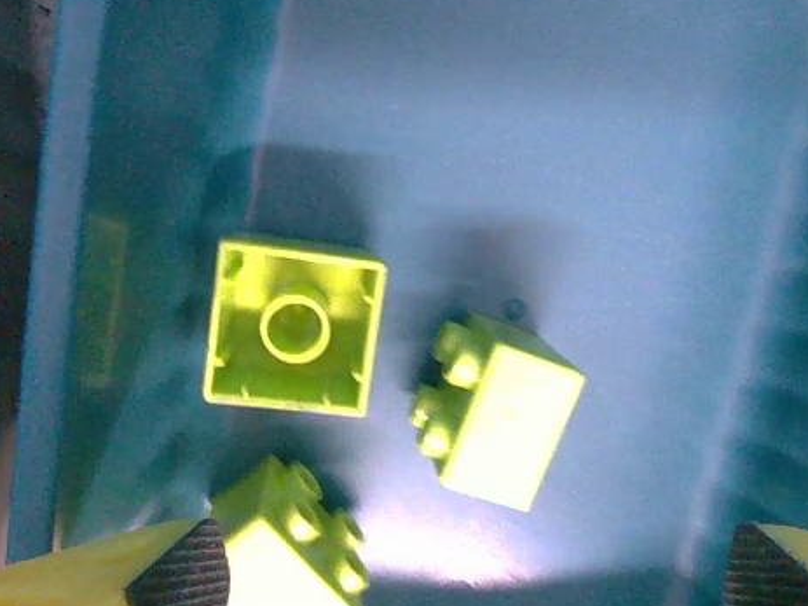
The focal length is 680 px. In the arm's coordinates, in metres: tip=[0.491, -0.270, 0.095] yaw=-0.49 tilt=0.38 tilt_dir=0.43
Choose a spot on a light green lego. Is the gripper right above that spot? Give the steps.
Light green lego: pixel (493, 421)
Where the gripper would land: (421, 431)
Error right in the image ≈ 0.014 m
Error up in the image ≈ 0.004 m
Image right, in the arm's axes = (cos(yaw), sin(yaw)) = (cos(-0.49), sin(-0.49)) = (0.882, -0.471)
Image up, in the arm's axes = (-sin(yaw), cos(yaw)) = (0.471, 0.882)
Move = error right * image right + error up * image up = 0.014 * (0.882, -0.471) + 0.004 * (0.471, 0.882) = (0.014, -0.003) m
Target = tip + move = (0.491, -0.270) + (0.014, -0.003) = (0.505, -0.273) m
Distance to move = sqrt(0.014^2 + (-0.003)^2) = 0.014 m
Lined up (within 0.02 m)? 0.014 < 0.02, so yes
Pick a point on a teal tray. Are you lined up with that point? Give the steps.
Teal tray: pixel (698, 133)
Where the gripper would land: (421, 431)
Error right in the image ≈ 0.073 m
Error up in the image ≈ 0.064 m
Image right, in the arm's axes = (cos(yaw), sin(yaw)) = (cos(-0.49), sin(-0.49)) = (0.882, -0.471)
Image up, in the arm's axes = (-sin(yaw), cos(yaw)) = (0.471, 0.882)
Move = error right * image right + error up * image up = 0.073 * (0.882, -0.471) + 0.064 * (0.471, 0.882) = (0.095, 0.022) m
Target = tip + move = (0.491, -0.270) + (0.095, 0.022) = (0.586, -0.248) m
Distance to move = sqrt(0.095^2 + 0.022^2) = 0.098 m
Lined up (within 0.02 m)? 0.098 >= 0.02, so no
